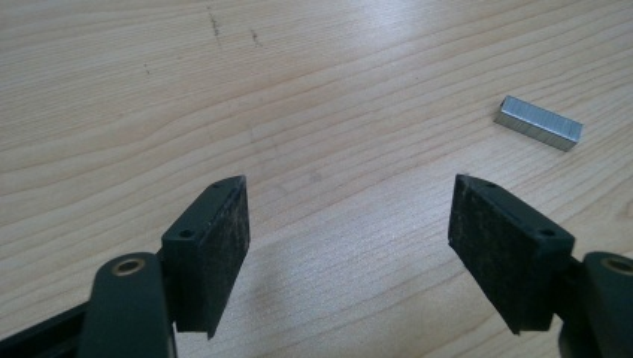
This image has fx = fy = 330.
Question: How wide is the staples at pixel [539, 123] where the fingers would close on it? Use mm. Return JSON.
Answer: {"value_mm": 14}

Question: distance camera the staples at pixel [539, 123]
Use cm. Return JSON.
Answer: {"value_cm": 15.1}

